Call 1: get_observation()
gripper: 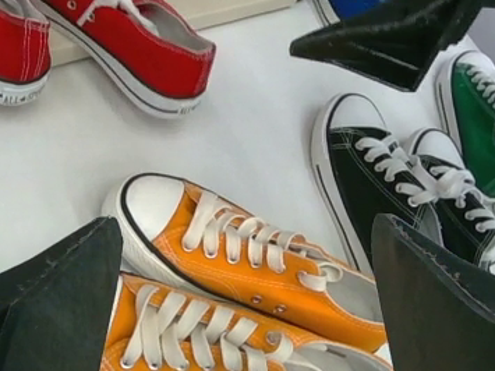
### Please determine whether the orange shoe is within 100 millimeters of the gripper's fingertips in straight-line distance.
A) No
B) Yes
A

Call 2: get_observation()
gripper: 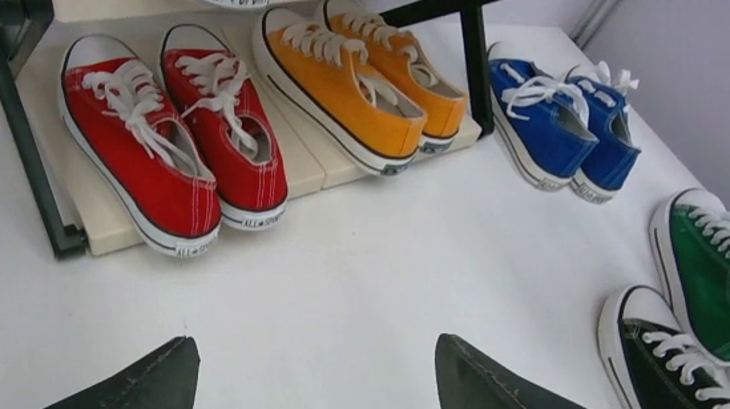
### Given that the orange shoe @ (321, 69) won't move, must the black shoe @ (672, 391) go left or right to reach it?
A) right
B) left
B

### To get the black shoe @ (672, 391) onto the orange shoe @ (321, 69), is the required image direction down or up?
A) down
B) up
B

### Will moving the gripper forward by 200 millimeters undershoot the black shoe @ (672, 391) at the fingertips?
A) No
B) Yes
A

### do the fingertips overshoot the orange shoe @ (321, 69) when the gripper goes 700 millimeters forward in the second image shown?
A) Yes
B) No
A

